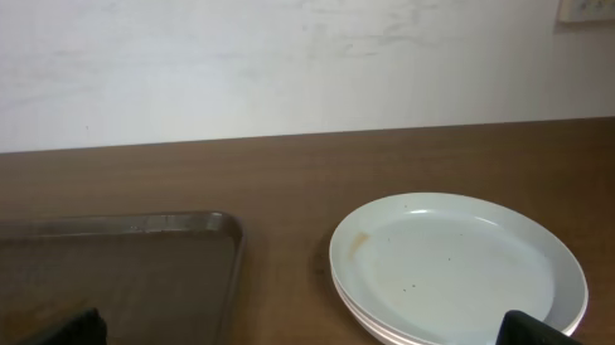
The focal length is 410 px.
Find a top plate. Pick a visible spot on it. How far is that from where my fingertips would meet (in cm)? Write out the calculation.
Where the fingertips would meet: at (297, 329), depth ≈ 9.5 cm
Top plate: at (446, 261), depth ≈ 34.4 cm
Ahead = object depth - fingertip depth = 34.4 - 9.5 = 24.9 cm
Right of the fingertips ≈ 12.5 cm
Down from the fingertips ≈ 3.4 cm
Straight-line distance = √(ahead² + right² + down²) = √(24.9² + 12.5² + 3.4²) = 28.1 cm
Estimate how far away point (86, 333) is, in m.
0.088
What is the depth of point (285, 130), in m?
0.619
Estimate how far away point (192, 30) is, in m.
0.551
